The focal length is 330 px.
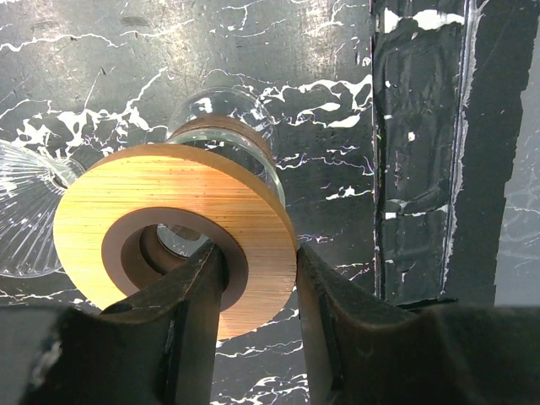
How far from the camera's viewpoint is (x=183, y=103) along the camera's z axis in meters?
0.260

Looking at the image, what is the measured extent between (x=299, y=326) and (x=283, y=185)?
169mm

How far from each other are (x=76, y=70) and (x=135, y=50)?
48mm

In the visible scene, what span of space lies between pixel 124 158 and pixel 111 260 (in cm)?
4.9

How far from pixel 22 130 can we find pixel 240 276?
23.9cm

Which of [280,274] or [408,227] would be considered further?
[408,227]

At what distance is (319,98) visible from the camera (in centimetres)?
26.5

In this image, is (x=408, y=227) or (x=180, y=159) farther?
(x=408, y=227)

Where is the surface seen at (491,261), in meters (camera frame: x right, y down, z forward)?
(0.239, 0.060, 0.344)

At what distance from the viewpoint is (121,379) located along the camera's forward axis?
0.167 ft

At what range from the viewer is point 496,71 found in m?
0.263

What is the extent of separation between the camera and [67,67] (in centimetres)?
24.4

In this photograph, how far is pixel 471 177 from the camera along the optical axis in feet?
0.988

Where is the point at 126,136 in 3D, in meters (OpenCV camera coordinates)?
(-0.111, -0.056, 0.268)

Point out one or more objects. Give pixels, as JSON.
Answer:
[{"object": "wooden ring", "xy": [170, 207]}, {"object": "clear ribbed glass cone", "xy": [21, 212]}, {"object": "glass carafe", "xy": [226, 126]}]

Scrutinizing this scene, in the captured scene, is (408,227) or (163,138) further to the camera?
(408,227)

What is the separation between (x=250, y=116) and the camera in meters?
0.267

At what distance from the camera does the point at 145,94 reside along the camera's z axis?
0.840 ft
